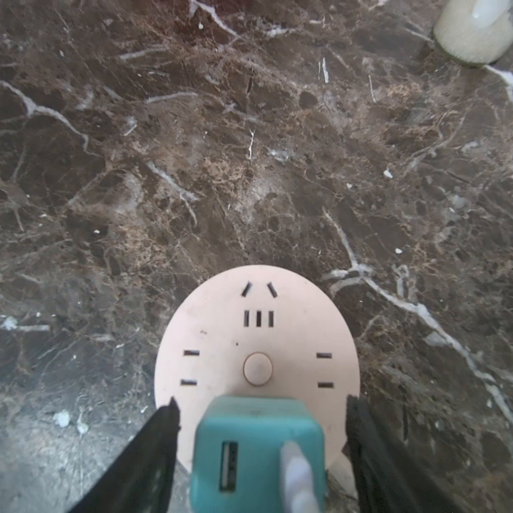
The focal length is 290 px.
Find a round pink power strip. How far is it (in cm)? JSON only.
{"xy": [257, 337], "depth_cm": 14.6}
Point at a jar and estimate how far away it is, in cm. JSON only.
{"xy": [476, 29], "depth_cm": 23.0}
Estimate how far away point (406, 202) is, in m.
0.206
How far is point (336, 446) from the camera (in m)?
0.131
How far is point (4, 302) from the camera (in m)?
0.178
